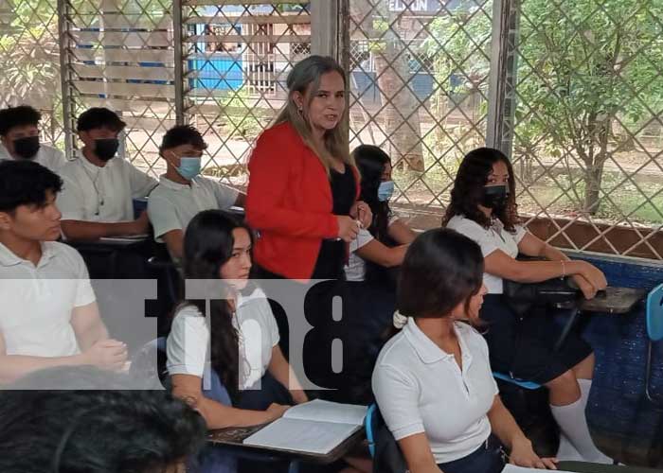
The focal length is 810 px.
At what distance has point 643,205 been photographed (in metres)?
3.14

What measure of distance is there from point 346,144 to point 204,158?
189 cm

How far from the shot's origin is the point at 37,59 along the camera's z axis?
499 cm

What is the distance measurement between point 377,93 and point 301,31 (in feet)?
1.57

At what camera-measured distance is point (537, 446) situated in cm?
272

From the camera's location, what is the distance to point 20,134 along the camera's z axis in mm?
3641

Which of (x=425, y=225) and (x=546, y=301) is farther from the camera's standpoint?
(x=425, y=225)

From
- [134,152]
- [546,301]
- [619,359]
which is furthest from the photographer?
[134,152]

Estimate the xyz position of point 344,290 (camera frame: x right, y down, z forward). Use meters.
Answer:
(0.04, 0.17, 2.56)

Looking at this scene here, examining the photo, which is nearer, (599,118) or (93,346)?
(93,346)

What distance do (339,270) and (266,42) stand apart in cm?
174

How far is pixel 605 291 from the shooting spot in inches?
107

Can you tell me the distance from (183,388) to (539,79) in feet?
6.77

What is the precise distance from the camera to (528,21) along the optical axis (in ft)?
10.5

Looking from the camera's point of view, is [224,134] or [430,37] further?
[224,134]

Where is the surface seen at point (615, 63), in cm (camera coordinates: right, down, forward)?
(109, -67, 313)

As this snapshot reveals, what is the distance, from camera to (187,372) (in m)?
1.87

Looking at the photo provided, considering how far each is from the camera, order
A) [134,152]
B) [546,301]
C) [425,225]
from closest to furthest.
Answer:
1. [546,301]
2. [425,225]
3. [134,152]

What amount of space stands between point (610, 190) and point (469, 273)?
5.26ft

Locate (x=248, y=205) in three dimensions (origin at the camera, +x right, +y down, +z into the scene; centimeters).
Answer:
(-24, -9, 237)

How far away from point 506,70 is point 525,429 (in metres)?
1.41

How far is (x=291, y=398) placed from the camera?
2.17 m

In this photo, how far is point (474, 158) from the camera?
274cm
